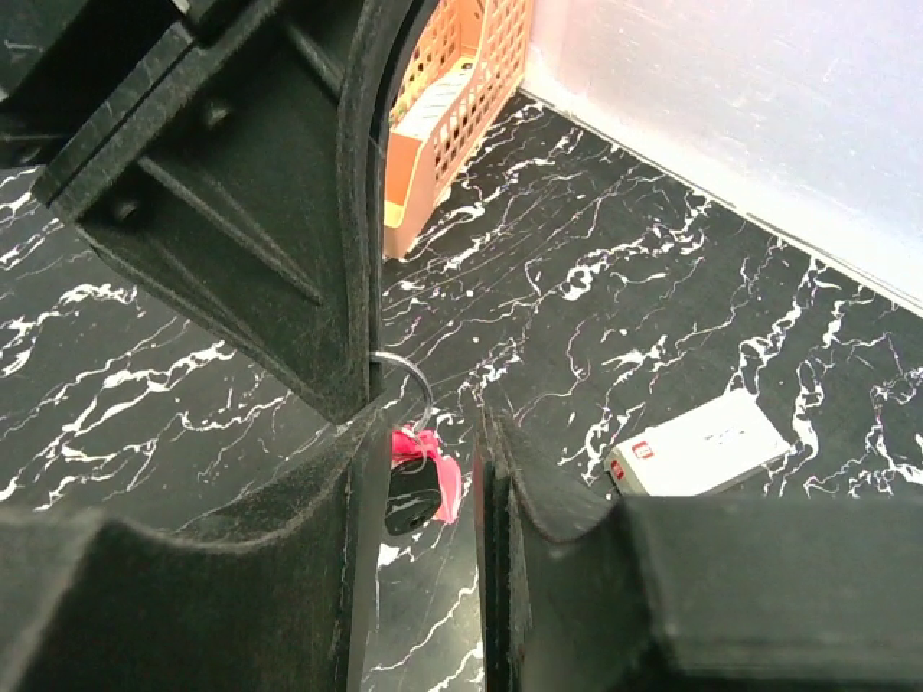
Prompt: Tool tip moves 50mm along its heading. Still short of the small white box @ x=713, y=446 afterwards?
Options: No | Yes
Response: Yes

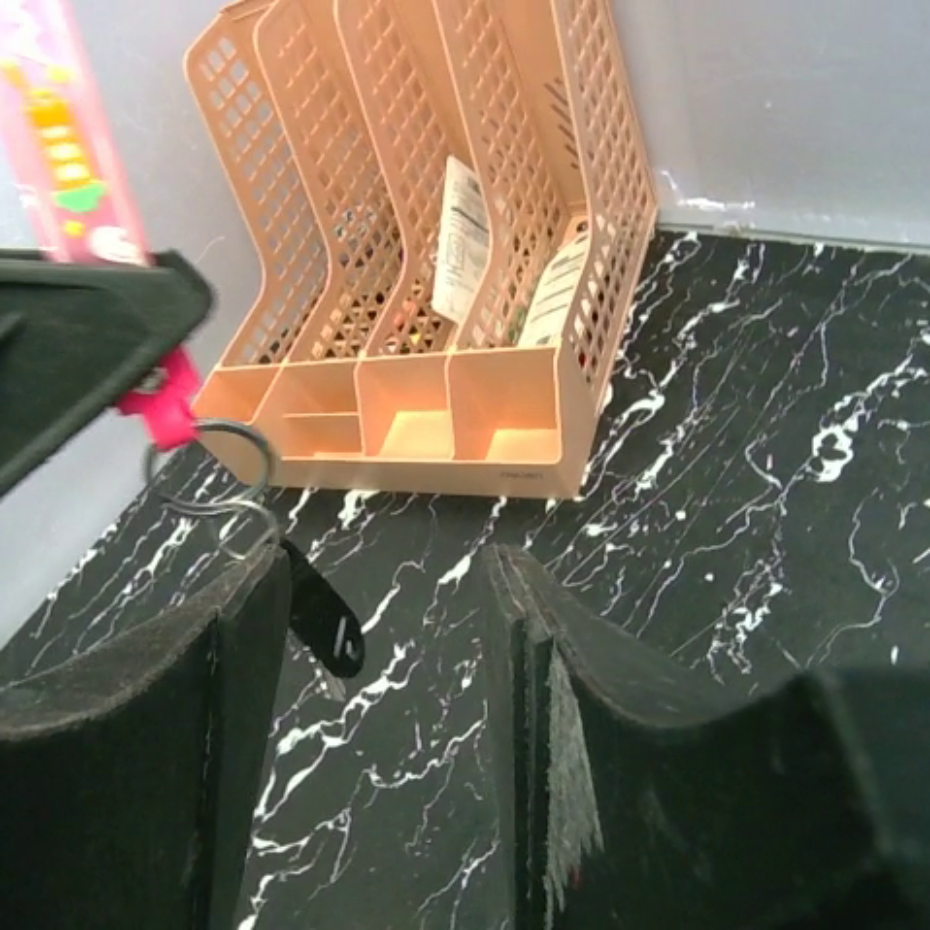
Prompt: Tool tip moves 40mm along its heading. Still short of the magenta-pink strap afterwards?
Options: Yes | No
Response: Yes

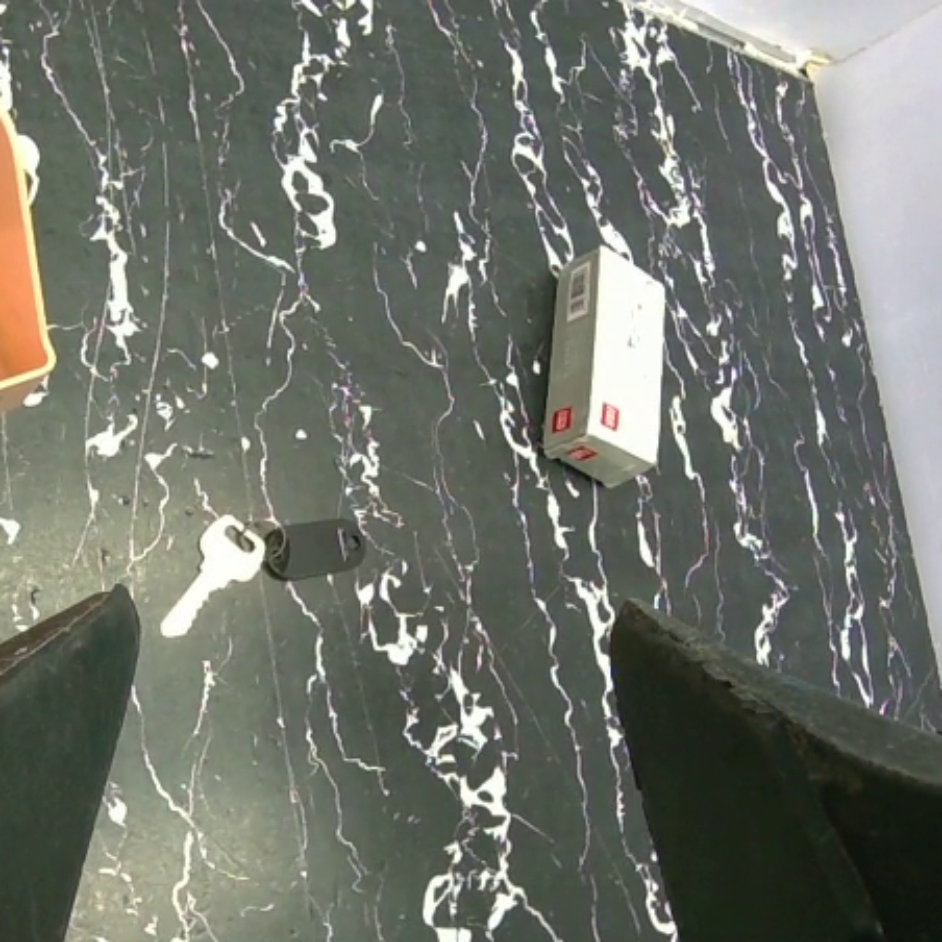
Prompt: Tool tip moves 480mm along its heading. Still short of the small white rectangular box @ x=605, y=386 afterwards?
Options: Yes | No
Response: No

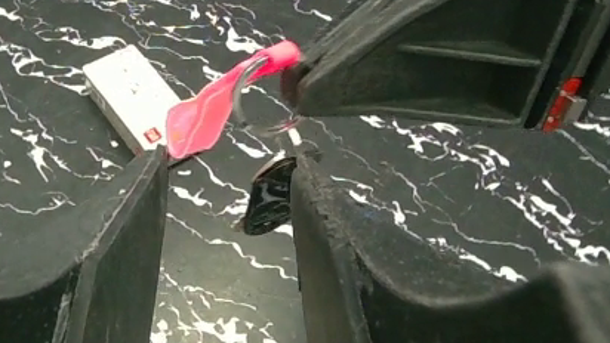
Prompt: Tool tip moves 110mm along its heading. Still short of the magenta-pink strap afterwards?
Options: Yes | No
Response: No

